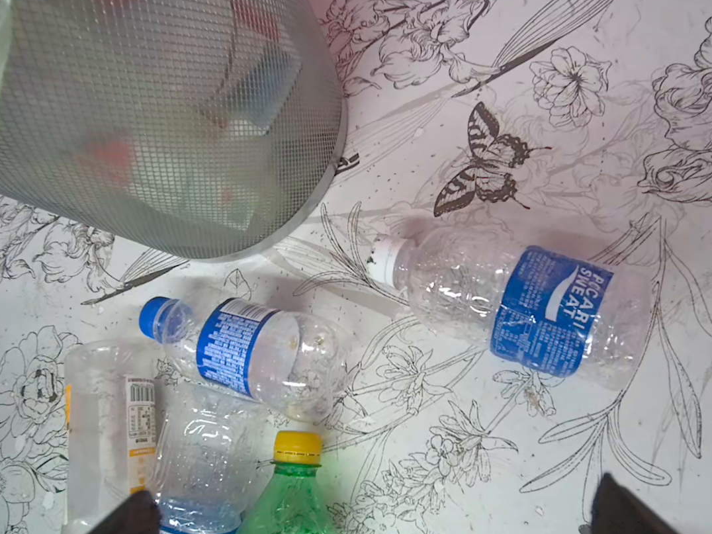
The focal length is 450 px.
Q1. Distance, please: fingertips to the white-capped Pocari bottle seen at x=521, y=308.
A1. 167 mm

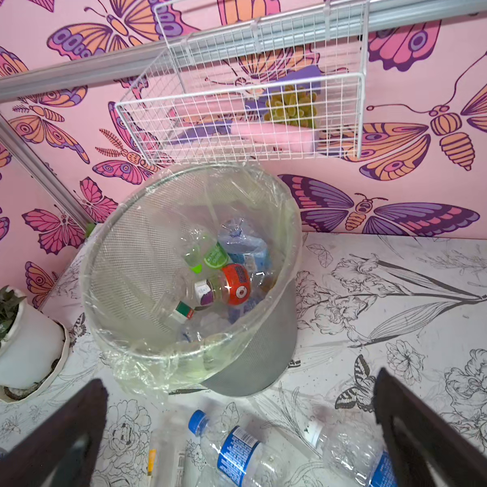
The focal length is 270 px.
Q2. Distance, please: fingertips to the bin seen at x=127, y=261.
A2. 336 mm

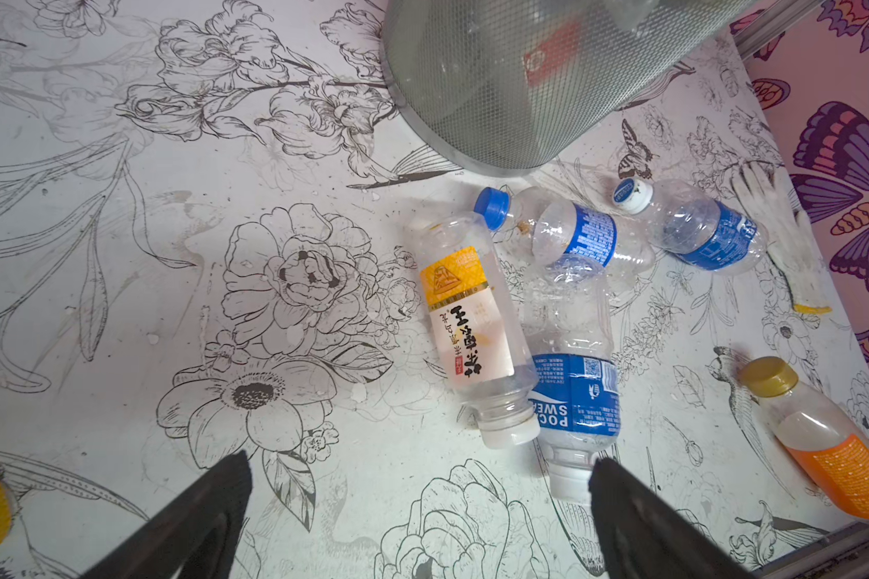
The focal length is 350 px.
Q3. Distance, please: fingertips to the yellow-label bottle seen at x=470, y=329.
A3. 154 mm

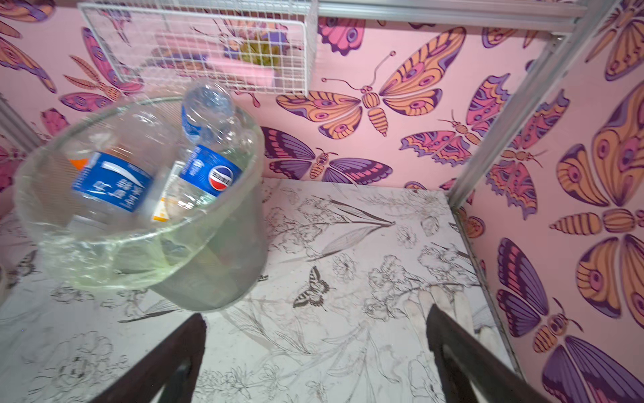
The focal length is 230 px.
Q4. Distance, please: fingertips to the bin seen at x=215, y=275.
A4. 299 mm

